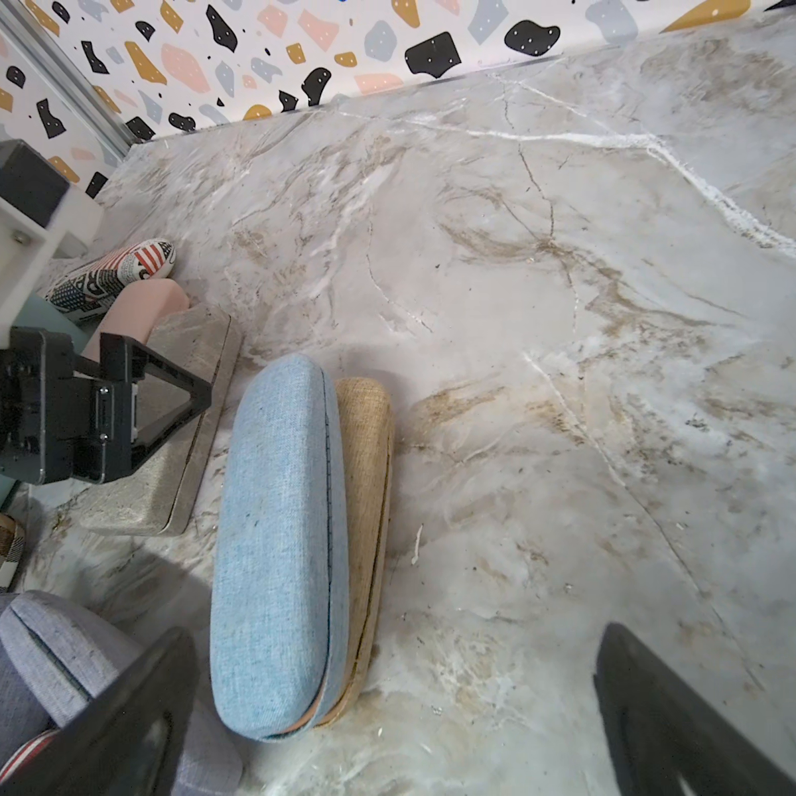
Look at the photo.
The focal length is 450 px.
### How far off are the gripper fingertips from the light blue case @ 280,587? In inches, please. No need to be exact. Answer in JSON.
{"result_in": 4}

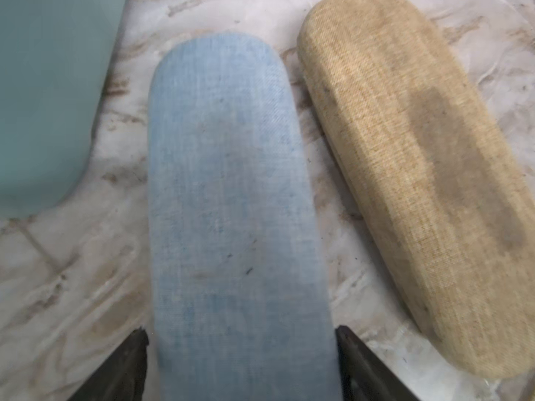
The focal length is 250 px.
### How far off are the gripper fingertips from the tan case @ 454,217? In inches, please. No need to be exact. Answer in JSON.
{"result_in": 3}

